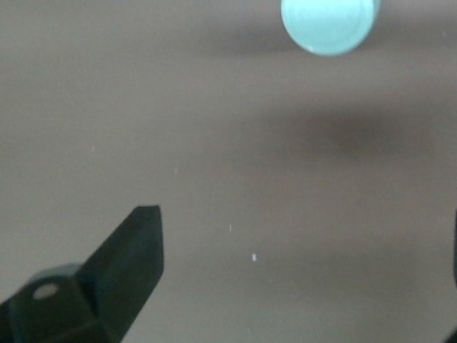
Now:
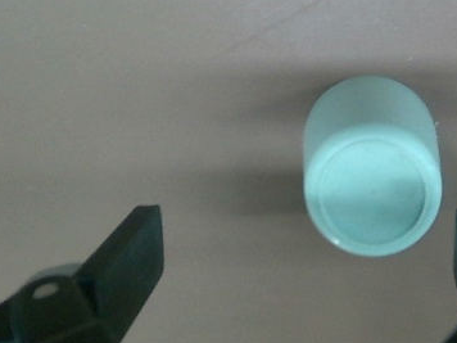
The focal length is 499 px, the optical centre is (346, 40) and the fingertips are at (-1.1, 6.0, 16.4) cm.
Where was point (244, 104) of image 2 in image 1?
out of view
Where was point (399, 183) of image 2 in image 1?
[346, 3]
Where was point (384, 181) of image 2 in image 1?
[335, 2]
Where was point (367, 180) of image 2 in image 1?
[324, 1]
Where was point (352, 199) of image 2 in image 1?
[313, 12]
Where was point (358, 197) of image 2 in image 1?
[317, 11]
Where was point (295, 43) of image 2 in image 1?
out of view
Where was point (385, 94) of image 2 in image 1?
out of view
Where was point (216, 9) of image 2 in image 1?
out of view
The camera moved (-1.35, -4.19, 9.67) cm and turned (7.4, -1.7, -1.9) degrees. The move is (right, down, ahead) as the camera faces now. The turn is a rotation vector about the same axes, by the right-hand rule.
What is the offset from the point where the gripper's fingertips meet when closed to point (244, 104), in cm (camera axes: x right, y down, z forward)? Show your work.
Match in image 1: out of view, so can't triangulate
Depth ≈ 28.4 cm
Right of the camera = (x - centre x) × depth / focal length = (244 - 346) × 28.4 / 499 = -5.8 cm
Down from the camera = (y - centre y) × depth / focal length = (104 - 40) × 28.4 / 499 = 3.6 cm
Offset = (right, down, depth) - fingertips = (-5.8, 3.6, 28.4) - (-1.1, 6.0, 16.4) = (-4.7, -2.4, 12.0) cm
Between the fingers? no
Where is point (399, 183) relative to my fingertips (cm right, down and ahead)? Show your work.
Match in image 1: (346, 3)
Lens distortion: small
With the camera's turn undone = (346, 3) rotated by (-7.4, 1.7, 1.9) degrees = (361, 68)
Shift in y = 68 - 183 = -115 px
Pixels from centre = 68 - 40 = 28 px
Depth = (focal length × move down - pixels from centre × move ahead) / shift = (499 × (-4.19) - 28 × 9.67) / (-115) = (-2090.81 - 270.76) / (-115) = -2361.57 / (-115) = 20.5 cm
Right of the camera = (x - centre x) × depth / focal length = (399 - 346) × 20.5 / 499 = 2.2 cm
Down from the camera = (y - centre y) × depth / focal length = (183 - 40) × 20.5 / 499 = 5.9 cm
Offset = (right, down, depth) - fingertips = (2.2, 5.9, 20.5) - (-1.1, 6.0, 16.4) = (3.3, -0.1, 4.1) cm
Between the fingers? no
